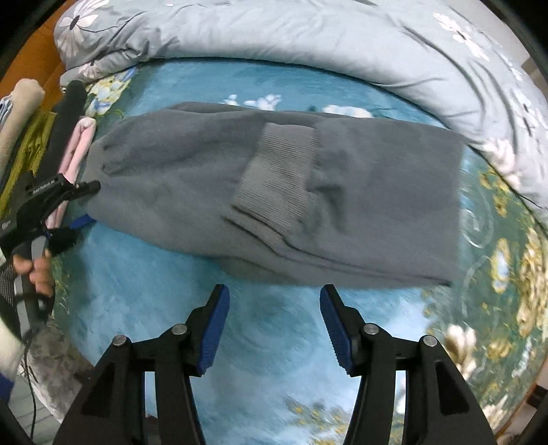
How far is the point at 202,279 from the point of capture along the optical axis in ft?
0.706

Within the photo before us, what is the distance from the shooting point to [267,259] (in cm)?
19.5

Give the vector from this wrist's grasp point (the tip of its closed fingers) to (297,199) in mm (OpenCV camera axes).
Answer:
(20, -65, 40)

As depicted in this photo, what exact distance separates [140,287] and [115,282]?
0.055 metres

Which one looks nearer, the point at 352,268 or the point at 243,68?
the point at 352,268

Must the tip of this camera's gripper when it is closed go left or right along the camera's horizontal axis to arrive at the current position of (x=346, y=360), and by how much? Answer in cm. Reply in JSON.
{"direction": "right", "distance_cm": 2.8}

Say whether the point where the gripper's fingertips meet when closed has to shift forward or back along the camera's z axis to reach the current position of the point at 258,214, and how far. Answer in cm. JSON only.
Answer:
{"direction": "forward", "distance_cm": 4.5}

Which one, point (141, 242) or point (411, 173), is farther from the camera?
point (141, 242)

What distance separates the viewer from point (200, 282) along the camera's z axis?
8.47 inches

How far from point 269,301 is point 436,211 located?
201mm

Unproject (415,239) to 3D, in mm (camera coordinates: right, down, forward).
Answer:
(145, 5, 175)

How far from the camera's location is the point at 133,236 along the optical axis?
23.2 centimetres

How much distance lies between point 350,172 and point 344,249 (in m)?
0.067

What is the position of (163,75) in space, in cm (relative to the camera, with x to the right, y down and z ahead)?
(-19.8, -29.1, 26.3)

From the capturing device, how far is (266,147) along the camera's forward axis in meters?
0.170

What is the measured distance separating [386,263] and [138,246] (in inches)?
11.32

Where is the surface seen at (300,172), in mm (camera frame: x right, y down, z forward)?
(24, -51, 167)

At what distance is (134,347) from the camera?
6.3 cm

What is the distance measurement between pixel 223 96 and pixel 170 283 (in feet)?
0.830

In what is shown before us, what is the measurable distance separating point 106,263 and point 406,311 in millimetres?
404

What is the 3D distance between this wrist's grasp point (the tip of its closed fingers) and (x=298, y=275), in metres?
0.073

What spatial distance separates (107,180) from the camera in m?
0.220

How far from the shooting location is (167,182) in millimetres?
210

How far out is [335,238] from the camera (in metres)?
0.175

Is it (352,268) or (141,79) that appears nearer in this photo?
(352,268)
